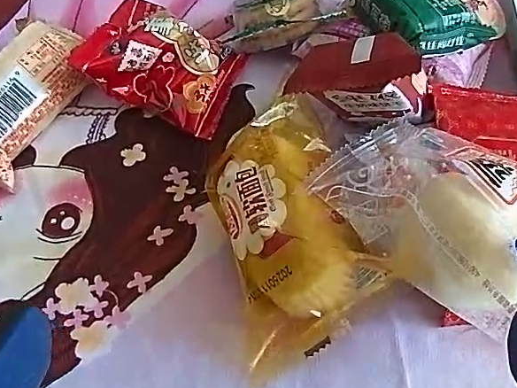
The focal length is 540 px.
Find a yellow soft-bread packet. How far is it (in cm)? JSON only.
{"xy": [304, 267], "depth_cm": 18.2}
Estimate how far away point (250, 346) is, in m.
0.204
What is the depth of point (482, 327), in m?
0.158
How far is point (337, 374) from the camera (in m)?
0.196
